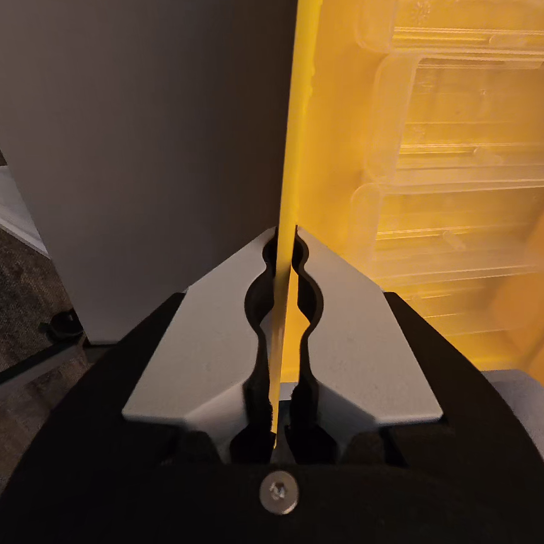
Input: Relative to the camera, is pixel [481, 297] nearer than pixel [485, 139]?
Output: no
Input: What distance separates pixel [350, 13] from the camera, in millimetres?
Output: ~148 millimeters
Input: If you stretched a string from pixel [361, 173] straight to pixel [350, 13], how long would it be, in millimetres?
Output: ~78 millimeters
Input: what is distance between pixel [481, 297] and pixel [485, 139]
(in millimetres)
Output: ~127 millimeters
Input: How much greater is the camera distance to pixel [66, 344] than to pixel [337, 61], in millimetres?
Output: ~974 millimeters
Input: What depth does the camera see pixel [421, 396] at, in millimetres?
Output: ~67 millimeters
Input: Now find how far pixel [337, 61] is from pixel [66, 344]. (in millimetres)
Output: ~1240 millimeters
